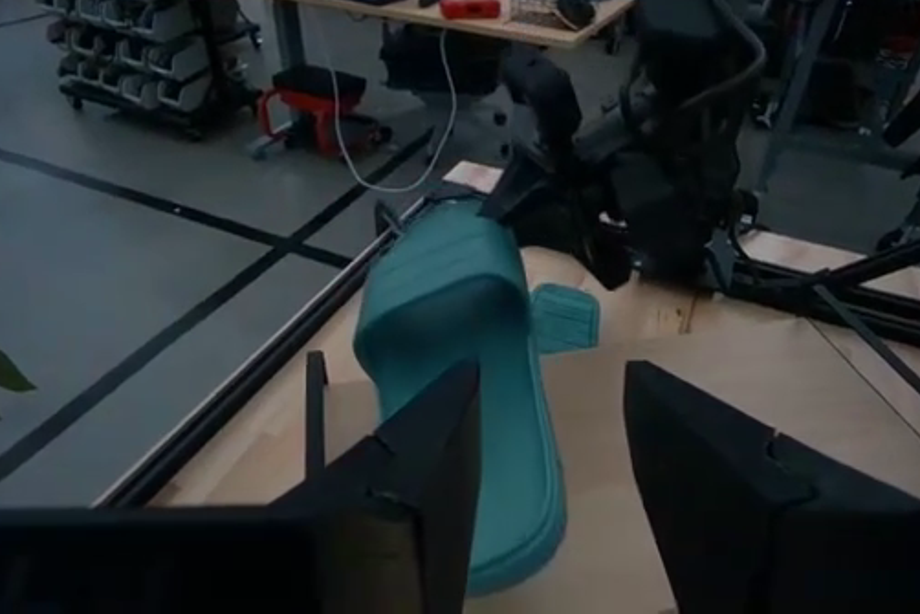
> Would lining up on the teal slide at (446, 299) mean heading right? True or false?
false
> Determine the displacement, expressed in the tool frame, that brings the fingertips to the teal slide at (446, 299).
4.1 centimetres left / 6.3 centimetres down / 21.2 centimetres forward
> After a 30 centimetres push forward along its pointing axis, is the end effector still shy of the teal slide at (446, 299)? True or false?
false
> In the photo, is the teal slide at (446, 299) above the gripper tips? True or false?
true
